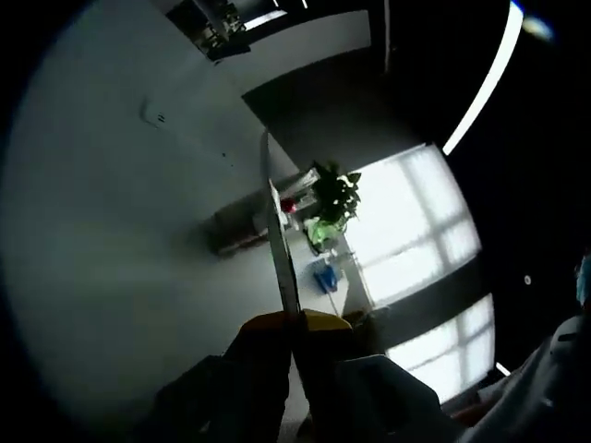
far object point (174, 228) vs point (274, 95): Point (274, 95)
d(point (274, 95), point (418, 286)): 3.43 m
measured depth of point (453, 277): 1.88 m
deeper object, point (246, 154) vs point (377, 173): Point (377, 173)
point (174, 228) to point (453, 277) dist: 2.83 m
